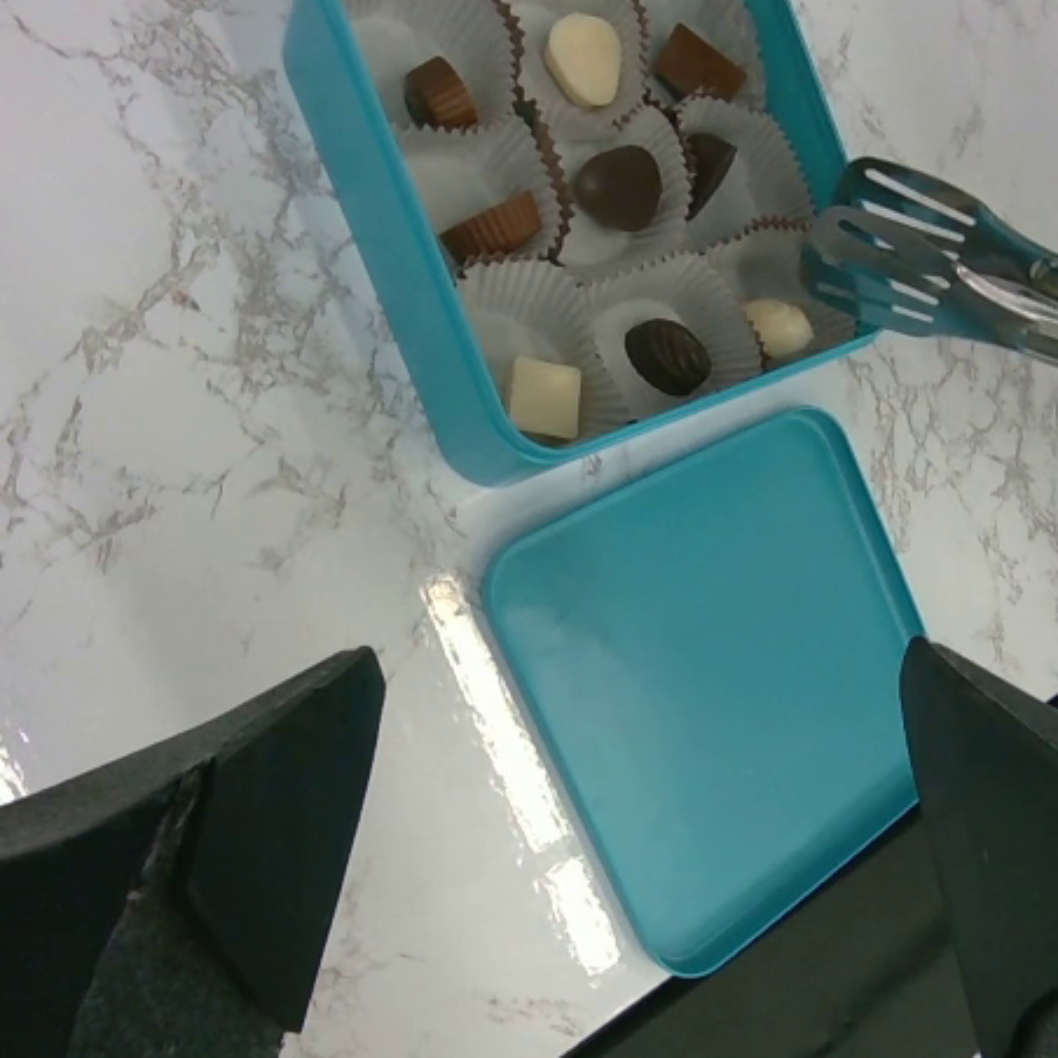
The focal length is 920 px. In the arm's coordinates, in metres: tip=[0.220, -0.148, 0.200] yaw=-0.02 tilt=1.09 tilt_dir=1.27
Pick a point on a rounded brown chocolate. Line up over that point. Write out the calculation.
Rounded brown chocolate: pixel (619, 183)
Where the gripper would land: (386, 676)
Error right in the picture: about 0.077 m
Error up in the picture: about 0.190 m
Picture right, in the arm's axes = (cos(yaw), sin(yaw)) = (cos(-0.02), sin(-0.02)) = (1.000, -0.020)
Picture up, in the arm's axes = (-sin(yaw), cos(yaw)) = (0.020, 1.000)
Move = error right * picture right + error up * picture up = 0.077 * (1.000, -0.020) + 0.190 * (0.020, 1.000) = (0.081, 0.188) m
Target = tip + move = (0.220, -0.148) + (0.081, 0.188) = (0.301, 0.040) m
Length of the move = sqrt(0.081^2 + 0.188^2) = 0.205 m
Lined up to begin with (within 0.02 m)? 0.205 >= 0.02, so no
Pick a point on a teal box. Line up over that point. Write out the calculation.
Teal box: pixel (478, 438)
Where the gripper would land: (386, 676)
Error right in the picture: about 0.018 m
Error up in the picture: about 0.077 m
Picture right, in the arm's axes = (cos(yaw), sin(yaw)) = (cos(-0.02), sin(-0.02)) = (1.000, -0.020)
Picture up, in the arm's axes = (-sin(yaw), cos(yaw)) = (0.020, 1.000)
Move = error right * picture right + error up * picture up = 0.018 * (1.000, -0.020) + 0.077 * (0.020, 1.000) = (0.020, 0.077) m
Target = tip + move = (0.220, -0.148) + (0.020, 0.077) = (0.240, -0.071) m
Length of the move = sqrt(0.020^2 + 0.077^2) = 0.080 m
Lined up to begin with (within 0.02 m)? 0.080 >= 0.02, so no
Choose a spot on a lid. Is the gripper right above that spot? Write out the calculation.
Lid: pixel (708, 628)
Where the gripper would land: (386, 676)
Error right in the picture: about 0.133 m
Error up in the picture: about 0.020 m
Picture right, in the arm's axes = (cos(yaw), sin(yaw)) = (cos(-0.02), sin(-0.02)) = (1.000, -0.020)
Picture up, in the arm's axes = (-sin(yaw), cos(yaw)) = (0.020, 1.000)
Move = error right * picture right + error up * picture up = 0.133 * (1.000, -0.020) + 0.020 * (0.020, 1.000) = (0.133, 0.017) m
Target = tip + move = (0.220, -0.148) + (0.133, 0.017) = (0.353, -0.131) m
Length of the move = sqrt(0.133^2 + 0.017^2) = 0.134 m
Lined up (within 0.02 m)? 0.134 >= 0.02, so no
